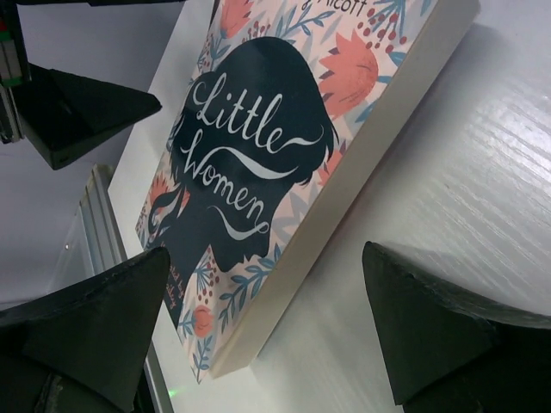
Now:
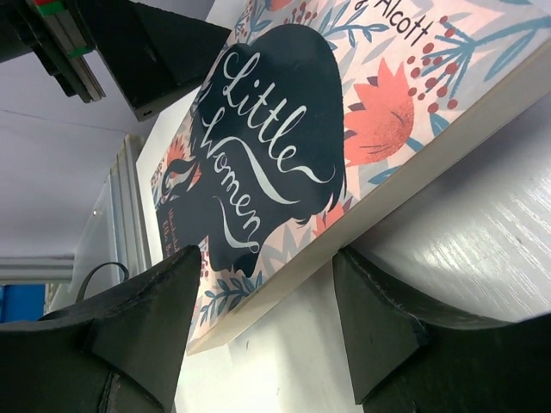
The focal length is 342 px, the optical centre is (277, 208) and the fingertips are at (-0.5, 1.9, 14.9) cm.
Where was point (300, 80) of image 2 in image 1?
[270, 77]
